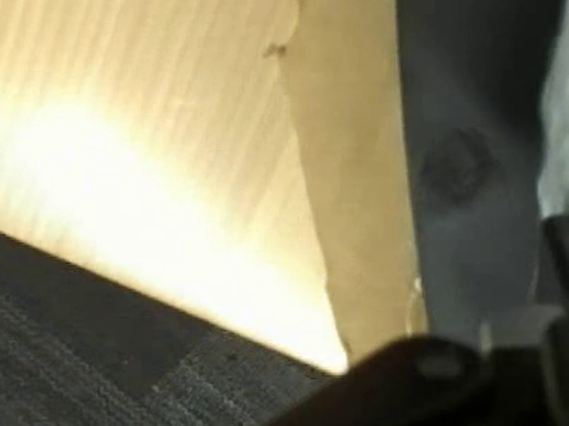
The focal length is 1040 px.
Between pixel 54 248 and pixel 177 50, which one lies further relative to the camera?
pixel 54 248

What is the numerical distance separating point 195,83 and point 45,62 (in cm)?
3.6

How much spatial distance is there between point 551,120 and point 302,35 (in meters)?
0.049

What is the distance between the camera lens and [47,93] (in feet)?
0.853

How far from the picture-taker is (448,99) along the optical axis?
16.4 cm

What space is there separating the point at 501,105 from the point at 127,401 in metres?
1.226

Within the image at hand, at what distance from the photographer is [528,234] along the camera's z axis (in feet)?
0.551

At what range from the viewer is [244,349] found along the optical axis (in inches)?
50.75

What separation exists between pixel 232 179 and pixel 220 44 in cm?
3.3

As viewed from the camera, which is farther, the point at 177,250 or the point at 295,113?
the point at 177,250

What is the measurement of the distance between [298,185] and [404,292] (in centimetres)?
7.0

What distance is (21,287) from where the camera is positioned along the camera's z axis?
1.307 m

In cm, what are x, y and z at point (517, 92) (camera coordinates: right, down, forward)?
(3.7, -1.9, 16.1)

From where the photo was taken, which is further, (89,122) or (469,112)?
(89,122)

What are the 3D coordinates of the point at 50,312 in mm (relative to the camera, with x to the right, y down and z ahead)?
(-279, 122, 1313)

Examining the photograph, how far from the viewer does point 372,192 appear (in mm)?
189

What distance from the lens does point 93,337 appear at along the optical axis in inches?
51.82

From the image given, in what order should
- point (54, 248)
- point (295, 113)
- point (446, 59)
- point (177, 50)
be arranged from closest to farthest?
point (446, 59)
point (295, 113)
point (177, 50)
point (54, 248)

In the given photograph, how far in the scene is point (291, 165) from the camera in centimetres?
25.3

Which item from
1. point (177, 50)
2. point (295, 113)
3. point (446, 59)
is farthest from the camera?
point (177, 50)

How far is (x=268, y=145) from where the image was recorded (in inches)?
9.96

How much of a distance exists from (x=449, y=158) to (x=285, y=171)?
0.091 m

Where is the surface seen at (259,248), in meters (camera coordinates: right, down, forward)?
(-0.006, 0.009, 0.262)
